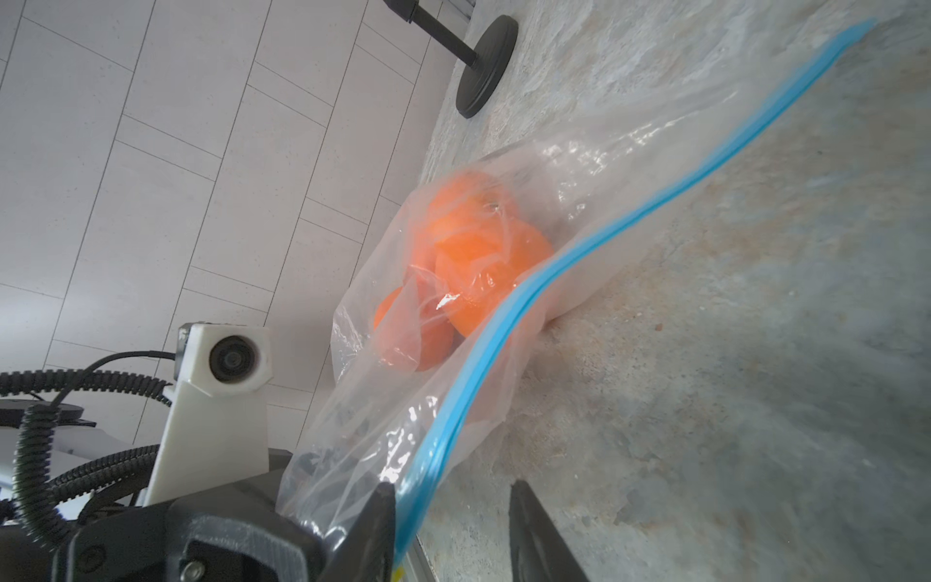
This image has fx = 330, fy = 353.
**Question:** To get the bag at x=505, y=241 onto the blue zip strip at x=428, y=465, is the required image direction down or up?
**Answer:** down

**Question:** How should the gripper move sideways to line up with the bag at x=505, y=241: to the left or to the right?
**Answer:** right

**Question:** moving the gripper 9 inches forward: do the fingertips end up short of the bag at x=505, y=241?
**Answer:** no

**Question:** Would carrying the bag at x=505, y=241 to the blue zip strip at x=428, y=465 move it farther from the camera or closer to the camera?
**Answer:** closer

